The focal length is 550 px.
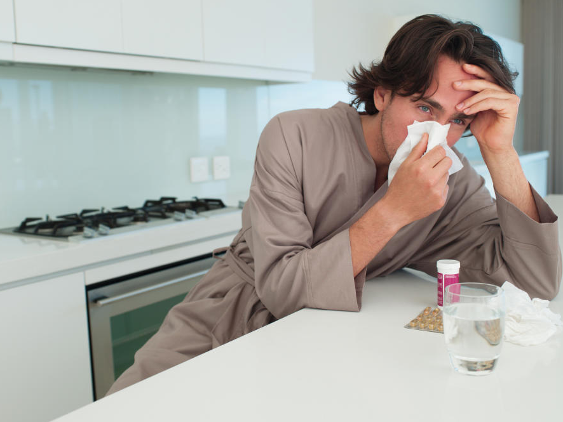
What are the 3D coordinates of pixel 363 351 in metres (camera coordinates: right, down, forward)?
(0.12, 0.21, 0.82)

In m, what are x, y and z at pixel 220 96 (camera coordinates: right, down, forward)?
(-0.32, -0.60, 2.89)

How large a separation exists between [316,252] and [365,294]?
16 centimetres

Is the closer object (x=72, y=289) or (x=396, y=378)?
(x=396, y=378)

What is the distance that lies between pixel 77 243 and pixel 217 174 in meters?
1.24

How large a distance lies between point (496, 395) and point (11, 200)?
6.26 feet

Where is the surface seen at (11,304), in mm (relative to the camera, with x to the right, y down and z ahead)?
(-770, 268, 1564)

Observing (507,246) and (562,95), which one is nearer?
(507,246)

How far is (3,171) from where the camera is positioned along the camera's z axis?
2.04 m

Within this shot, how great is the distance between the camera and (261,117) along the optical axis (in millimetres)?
3152

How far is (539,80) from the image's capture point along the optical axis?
18.3 feet

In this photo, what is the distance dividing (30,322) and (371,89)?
1.19 m

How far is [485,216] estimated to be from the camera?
4.32 feet

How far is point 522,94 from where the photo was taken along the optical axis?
18.4 feet

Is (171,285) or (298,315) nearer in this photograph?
(298,315)

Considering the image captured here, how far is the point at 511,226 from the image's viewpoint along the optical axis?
116cm

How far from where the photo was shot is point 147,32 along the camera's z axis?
6.74 ft

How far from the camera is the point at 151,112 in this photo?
8.35 ft

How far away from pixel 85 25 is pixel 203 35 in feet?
1.76

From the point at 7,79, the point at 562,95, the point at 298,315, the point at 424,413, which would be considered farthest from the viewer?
the point at 562,95

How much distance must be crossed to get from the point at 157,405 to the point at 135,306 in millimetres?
1265

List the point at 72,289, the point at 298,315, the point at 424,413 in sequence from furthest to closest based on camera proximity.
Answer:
1. the point at 72,289
2. the point at 298,315
3. the point at 424,413

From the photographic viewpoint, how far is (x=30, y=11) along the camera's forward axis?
5.67 feet
